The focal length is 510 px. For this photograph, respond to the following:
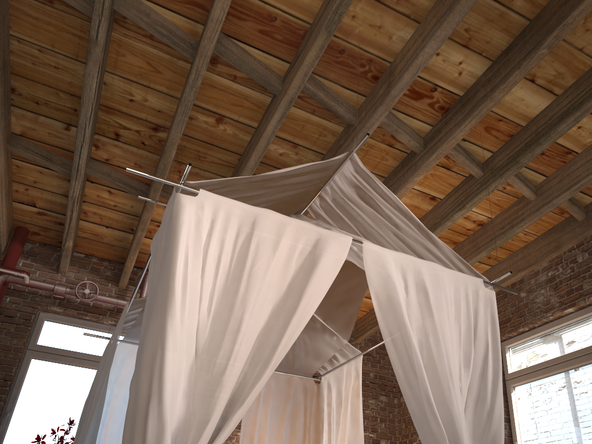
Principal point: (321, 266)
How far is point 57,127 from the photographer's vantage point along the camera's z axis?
154 inches

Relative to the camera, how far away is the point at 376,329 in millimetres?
6214

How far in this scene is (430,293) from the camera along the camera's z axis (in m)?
2.61

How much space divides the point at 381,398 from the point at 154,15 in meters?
4.92

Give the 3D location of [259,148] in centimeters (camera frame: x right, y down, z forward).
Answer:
(-45, -85, 369)

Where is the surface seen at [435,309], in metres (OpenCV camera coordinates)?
(0.58, 0.22, 2.58)

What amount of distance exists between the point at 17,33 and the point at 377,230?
8.60 feet

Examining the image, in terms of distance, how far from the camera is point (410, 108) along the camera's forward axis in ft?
12.1

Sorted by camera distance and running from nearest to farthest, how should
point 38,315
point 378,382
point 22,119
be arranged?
point 22,119, point 38,315, point 378,382

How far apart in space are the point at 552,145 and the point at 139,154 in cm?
328

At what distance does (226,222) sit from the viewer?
89.0 inches

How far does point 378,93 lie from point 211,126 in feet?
4.28

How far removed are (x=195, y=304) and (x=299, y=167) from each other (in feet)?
3.10

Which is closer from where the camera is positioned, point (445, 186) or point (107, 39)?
point (107, 39)

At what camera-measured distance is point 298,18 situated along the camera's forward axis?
10.2 feet

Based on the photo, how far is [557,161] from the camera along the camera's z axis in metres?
4.09

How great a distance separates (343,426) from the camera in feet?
13.1

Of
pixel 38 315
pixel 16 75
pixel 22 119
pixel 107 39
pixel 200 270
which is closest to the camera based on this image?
pixel 200 270

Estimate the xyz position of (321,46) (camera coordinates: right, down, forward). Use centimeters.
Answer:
(0, -128, 298)

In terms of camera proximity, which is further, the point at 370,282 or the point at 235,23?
the point at 235,23

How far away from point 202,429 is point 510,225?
3.53m

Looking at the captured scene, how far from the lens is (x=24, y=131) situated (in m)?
3.97
